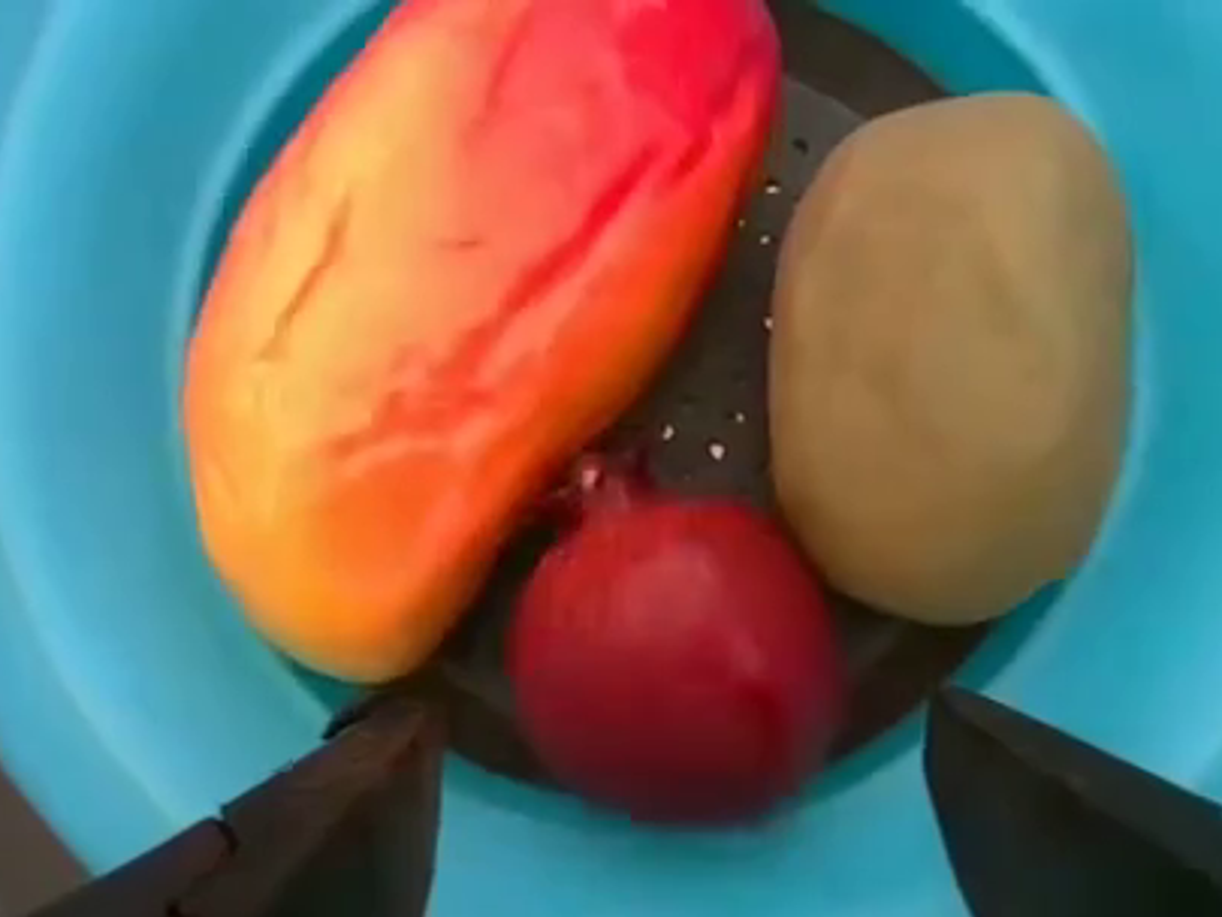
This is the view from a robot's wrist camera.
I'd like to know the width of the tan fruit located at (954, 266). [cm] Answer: 4.3 cm.
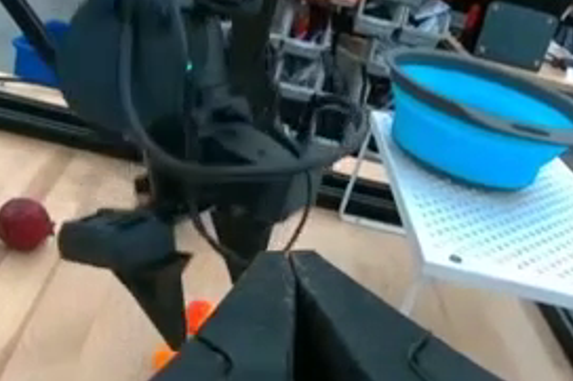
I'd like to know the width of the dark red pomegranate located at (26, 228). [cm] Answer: 4.6 cm.
